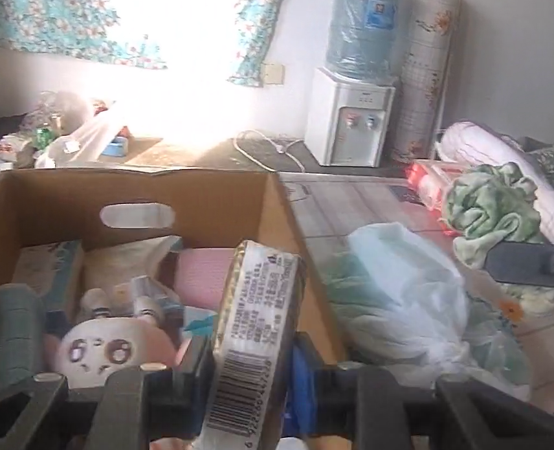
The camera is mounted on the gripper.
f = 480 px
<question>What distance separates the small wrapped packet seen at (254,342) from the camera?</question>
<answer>It's about 135 mm away.</answer>
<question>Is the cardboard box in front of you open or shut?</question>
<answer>Open</answer>
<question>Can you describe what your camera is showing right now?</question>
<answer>My gripper is at a packet with a barcode over an open cardboard box of assorted items, including a pink plush-like face, with a water dispenser, plastic bags and bundled cloth in the room behind.</answer>
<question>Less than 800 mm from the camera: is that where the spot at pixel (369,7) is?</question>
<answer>no</answer>
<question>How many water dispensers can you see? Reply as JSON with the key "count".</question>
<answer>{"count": 1}</answer>
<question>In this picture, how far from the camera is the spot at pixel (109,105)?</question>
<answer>That's 1901 mm.</answer>
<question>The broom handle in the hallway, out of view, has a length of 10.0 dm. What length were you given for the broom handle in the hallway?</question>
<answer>The broom handle's length was given as 10.0 dm.</answer>
